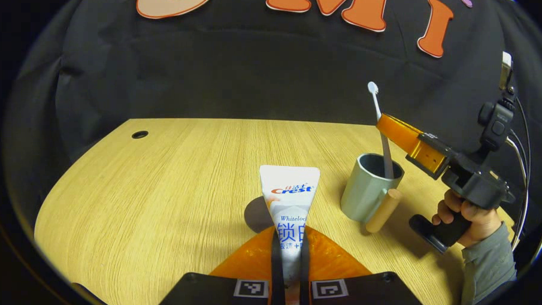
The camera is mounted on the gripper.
> Please tell me whether the spot at (199, 242) or the spot at (203, 90) is farther from the camera.
The spot at (203, 90).
> Find the depth of the spot at (360, 13). (in cm)
42.2cm.
> distance camera the spot at (329, 263)
(in cm)
8.5cm.
> The spot at (162, 127) — depth (cm)?
60.1cm.
> Work out how far the spot at (234, 278) is from the camera's viewpoint. (in cm)
7.5cm.
